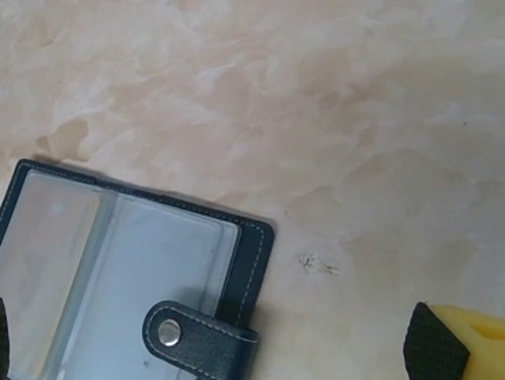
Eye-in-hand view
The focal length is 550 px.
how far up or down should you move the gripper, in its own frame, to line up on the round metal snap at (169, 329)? down 85mm
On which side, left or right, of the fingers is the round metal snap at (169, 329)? left
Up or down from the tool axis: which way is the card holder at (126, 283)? down
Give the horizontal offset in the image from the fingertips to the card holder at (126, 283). left 33mm
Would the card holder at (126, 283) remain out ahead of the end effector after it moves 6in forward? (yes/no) no
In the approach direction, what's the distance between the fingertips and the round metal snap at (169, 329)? 82mm
